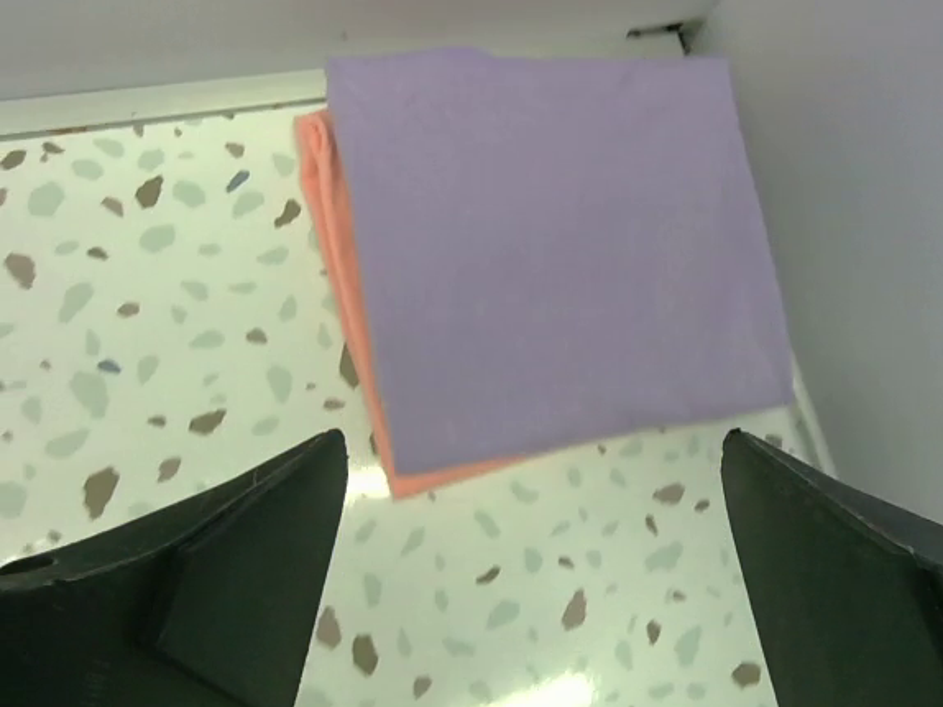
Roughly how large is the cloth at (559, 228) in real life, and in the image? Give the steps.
Real size: about 21.3 cm
Endpoints: (531, 60), (594, 438)
Apparent size = sqrt((594 - 531)^2 + (438 - 60)^2) = 383 px
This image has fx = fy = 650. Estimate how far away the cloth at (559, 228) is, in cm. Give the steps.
Distance from the camera = focal length * real size / apparent size = 650 * 21.3 / 383 = 36.1 cm
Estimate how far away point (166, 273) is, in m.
0.349
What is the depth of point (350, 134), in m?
0.324
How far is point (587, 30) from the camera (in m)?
0.461
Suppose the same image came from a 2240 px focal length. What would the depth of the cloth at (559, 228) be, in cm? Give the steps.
Distance from the camera = focal length * real size / apparent size = 2240 * 21.3 / 383 = 124.6 cm
